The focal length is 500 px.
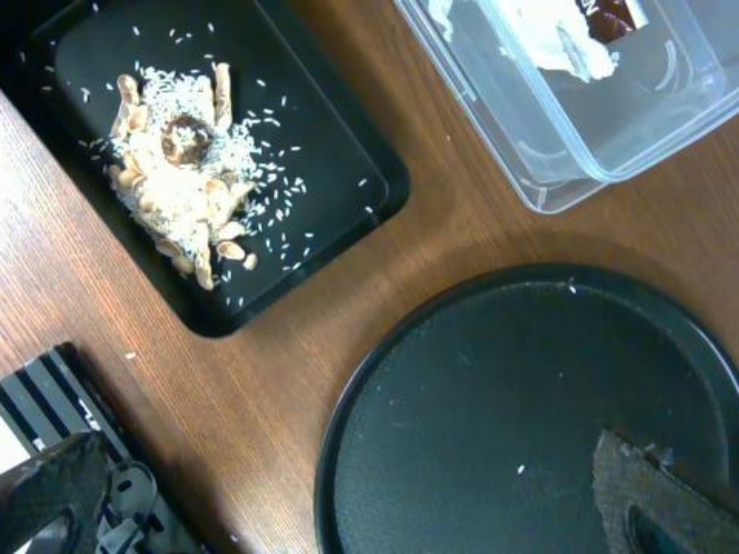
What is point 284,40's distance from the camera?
1.215ft

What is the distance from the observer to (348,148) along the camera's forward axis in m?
0.380

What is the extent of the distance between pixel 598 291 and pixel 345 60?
26.9cm

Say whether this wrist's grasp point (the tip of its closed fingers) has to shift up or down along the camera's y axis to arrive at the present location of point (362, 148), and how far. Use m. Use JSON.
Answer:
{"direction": "up", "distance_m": 0.132}

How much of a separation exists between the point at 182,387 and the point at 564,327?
0.305m

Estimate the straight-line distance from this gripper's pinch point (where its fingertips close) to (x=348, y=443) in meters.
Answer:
0.315

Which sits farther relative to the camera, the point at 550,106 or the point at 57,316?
the point at 57,316

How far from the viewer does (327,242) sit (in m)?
0.382

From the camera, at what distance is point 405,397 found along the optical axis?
397 mm

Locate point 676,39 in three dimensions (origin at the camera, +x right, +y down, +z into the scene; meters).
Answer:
(0.243, -0.188, 0.399)

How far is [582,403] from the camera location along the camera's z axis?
412mm

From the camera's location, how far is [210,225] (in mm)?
369

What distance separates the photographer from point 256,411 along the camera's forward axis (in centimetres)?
38.7

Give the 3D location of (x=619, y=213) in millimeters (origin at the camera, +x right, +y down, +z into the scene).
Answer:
(202, -52, 409)

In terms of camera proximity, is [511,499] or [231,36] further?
[511,499]

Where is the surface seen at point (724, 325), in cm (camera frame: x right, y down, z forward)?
(29.8, 4.1, 42.4)

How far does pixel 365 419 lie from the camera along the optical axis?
1.294 feet

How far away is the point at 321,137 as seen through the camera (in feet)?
1.238

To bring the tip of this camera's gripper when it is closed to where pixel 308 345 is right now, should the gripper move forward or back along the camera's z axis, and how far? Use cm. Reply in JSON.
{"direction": "forward", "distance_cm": 29.4}

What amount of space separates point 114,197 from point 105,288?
6.9cm

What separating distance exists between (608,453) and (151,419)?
1.198 ft

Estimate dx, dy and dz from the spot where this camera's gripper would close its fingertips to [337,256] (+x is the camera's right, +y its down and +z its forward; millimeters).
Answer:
(-20, -49, 277)

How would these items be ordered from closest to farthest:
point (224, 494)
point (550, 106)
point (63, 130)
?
point (550, 106) → point (63, 130) → point (224, 494)

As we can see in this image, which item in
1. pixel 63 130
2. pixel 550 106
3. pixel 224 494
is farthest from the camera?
pixel 224 494

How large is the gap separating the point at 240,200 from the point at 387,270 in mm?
123

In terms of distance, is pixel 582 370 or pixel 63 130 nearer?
pixel 63 130

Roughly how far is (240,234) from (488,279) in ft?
0.632
